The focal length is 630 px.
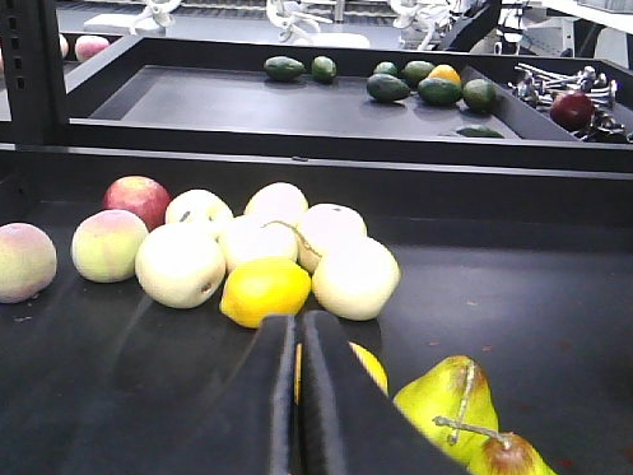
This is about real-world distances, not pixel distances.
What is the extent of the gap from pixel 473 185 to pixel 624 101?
805 millimetres

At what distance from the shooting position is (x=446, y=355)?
58.4cm

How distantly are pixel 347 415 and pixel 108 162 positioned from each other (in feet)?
2.557

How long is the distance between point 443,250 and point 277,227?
231 millimetres

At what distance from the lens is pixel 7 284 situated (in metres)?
0.588

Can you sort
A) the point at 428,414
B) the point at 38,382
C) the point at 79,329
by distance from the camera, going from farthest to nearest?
the point at 79,329 → the point at 38,382 → the point at 428,414

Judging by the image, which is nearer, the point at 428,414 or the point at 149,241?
the point at 428,414

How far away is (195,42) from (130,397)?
118.5 centimetres

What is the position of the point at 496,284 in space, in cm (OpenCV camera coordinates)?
(19.6, 5.1, 70.5)

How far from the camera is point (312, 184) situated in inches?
32.38

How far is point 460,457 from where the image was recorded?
0.417m

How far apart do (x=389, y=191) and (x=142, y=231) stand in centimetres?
33.1

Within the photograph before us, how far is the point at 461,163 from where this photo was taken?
0.931 meters

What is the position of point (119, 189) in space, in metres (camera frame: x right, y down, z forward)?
(-0.226, -0.055, 0.713)

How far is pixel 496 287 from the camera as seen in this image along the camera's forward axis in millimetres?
702

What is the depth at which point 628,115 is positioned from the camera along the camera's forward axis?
4.440ft

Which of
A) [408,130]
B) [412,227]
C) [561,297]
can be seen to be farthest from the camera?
[408,130]

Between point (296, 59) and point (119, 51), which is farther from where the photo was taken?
point (296, 59)

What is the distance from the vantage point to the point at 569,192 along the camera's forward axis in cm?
83.8

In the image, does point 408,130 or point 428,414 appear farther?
point 408,130

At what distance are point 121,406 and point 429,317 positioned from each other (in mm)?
303

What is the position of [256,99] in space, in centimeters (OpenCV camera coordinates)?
(-12.6, -28.9, 130.5)

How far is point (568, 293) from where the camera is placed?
699 millimetres
